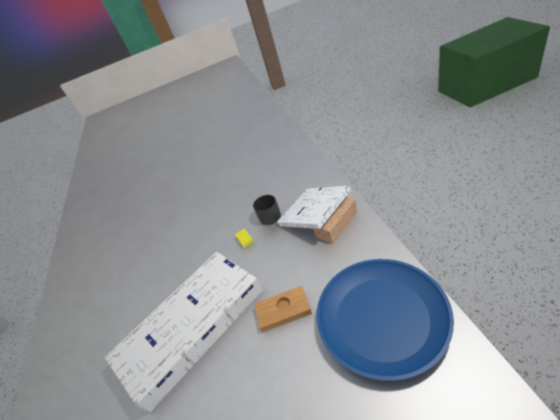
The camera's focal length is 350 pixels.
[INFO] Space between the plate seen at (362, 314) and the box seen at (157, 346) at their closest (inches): 4.0
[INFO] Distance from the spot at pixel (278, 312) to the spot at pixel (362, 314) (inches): 4.7
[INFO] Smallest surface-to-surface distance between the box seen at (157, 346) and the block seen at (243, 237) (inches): 1.7
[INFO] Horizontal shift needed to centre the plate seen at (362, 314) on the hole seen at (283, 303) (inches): 5.5
